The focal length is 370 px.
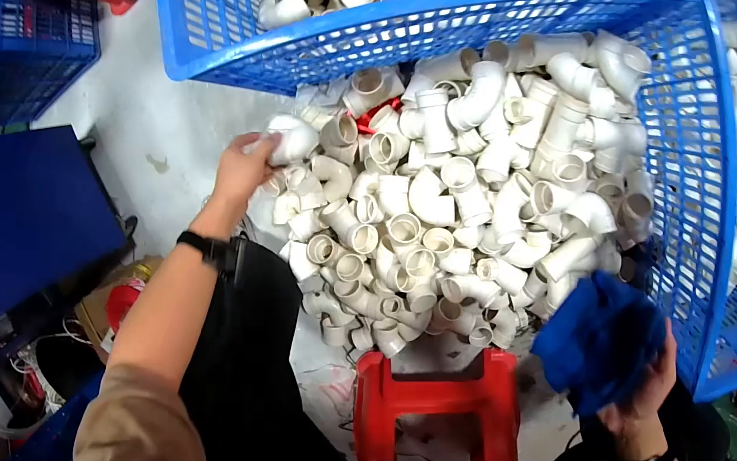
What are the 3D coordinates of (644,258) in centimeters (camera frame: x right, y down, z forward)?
(61.1, 5.8, 64.2)

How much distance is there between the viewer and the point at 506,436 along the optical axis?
2.046 feet

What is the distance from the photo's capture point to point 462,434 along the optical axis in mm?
972

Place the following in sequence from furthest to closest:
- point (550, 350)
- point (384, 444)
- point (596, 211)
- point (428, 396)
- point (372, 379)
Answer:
1. point (372, 379)
2. point (428, 396)
3. point (384, 444)
4. point (596, 211)
5. point (550, 350)

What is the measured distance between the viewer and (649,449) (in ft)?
0.82

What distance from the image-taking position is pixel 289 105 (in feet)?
2.53

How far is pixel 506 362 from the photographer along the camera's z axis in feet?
2.76

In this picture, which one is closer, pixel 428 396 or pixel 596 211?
pixel 596 211

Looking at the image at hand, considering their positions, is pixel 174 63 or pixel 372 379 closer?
pixel 174 63

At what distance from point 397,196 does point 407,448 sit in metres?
0.79

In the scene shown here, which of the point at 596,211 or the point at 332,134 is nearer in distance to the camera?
the point at 596,211

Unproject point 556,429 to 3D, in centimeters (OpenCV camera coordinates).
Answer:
(60.6, 64.3, 94.5)

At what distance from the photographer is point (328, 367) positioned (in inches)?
36.46

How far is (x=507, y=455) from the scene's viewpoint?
58.0 centimetres

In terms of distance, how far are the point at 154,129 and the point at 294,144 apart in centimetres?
56.9

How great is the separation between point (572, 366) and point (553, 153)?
1.168 ft

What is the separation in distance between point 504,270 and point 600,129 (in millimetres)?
336

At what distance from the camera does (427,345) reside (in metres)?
0.89

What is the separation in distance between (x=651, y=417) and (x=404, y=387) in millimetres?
577

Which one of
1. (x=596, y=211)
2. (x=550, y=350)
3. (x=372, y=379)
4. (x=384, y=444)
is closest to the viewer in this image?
(x=550, y=350)

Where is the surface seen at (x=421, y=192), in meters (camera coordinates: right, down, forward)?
(0.092, -0.068, 0.638)

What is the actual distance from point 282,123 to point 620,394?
22.38 inches

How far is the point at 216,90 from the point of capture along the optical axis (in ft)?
2.60
